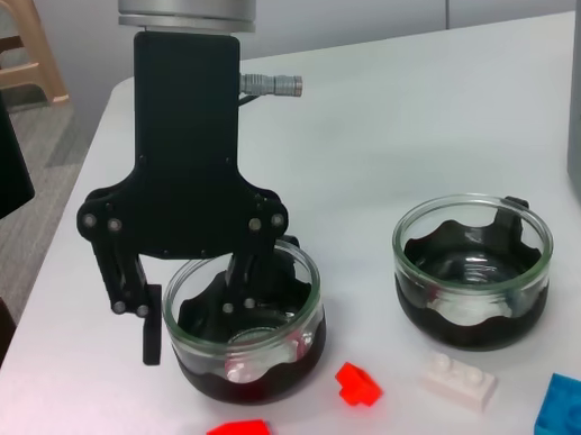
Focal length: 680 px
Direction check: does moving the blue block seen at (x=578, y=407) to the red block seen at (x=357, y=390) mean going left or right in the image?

left

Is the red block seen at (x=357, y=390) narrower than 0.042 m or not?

yes

